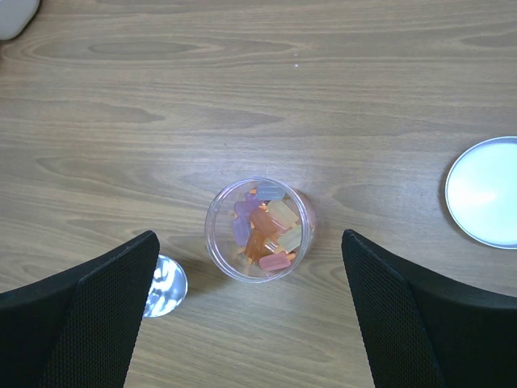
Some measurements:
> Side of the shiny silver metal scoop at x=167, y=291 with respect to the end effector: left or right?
From the hand's current position, the shiny silver metal scoop at x=167, y=291 is to the left.
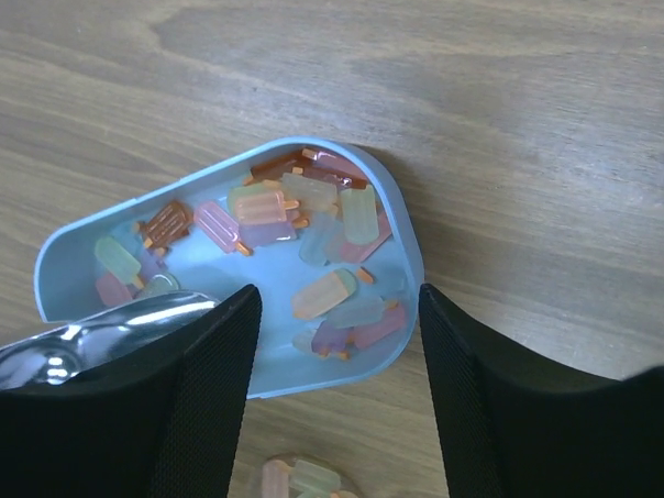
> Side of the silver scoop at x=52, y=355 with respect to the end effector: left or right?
From the hand's current position, the silver scoop at x=52, y=355 is to the left.
